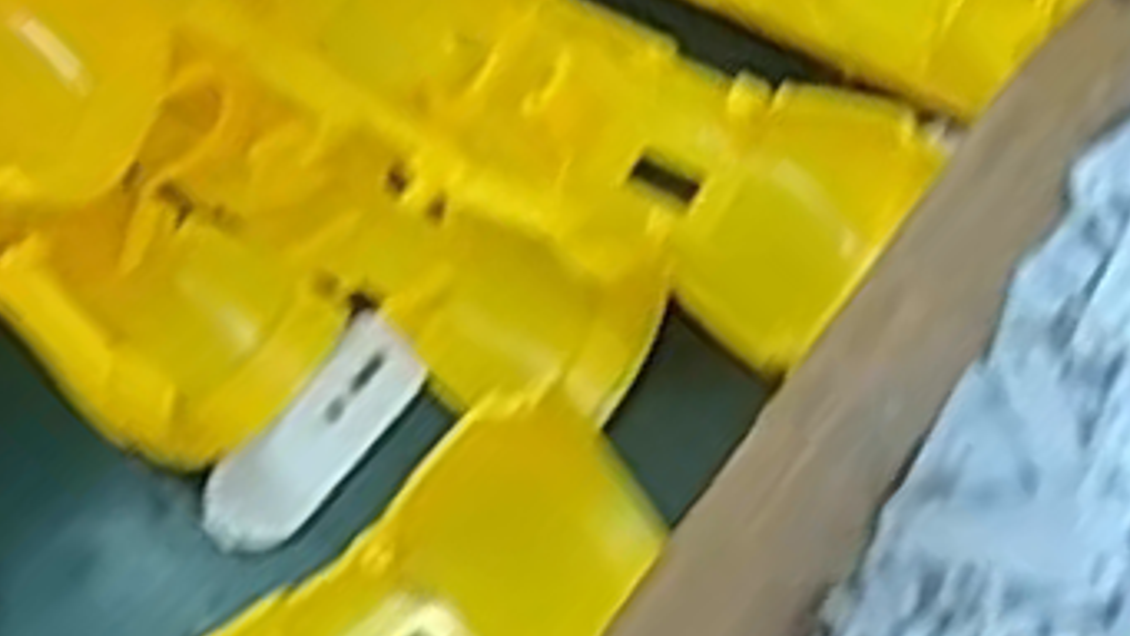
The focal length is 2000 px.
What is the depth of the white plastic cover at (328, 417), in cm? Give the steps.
Edge pixels: (405, 339), (215, 543)
True size ≈ 5.1 cm
Size in pixels = √((405 − 215)² + (543 − 339)²) = 279 px
Distance = focal length × true size ÷ size in pixels = 2000 × 5.1 ÷ 279 = 36.6 cm
